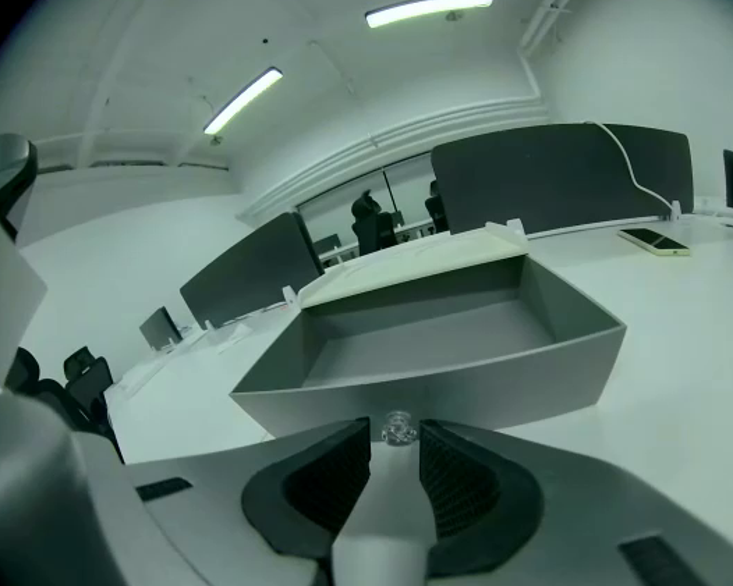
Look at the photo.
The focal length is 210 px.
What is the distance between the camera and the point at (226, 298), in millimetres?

~772 millimeters

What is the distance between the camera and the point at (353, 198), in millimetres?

~3638 millimeters

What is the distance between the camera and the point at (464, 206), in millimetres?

~415 millimeters

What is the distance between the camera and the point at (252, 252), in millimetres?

~638 millimeters

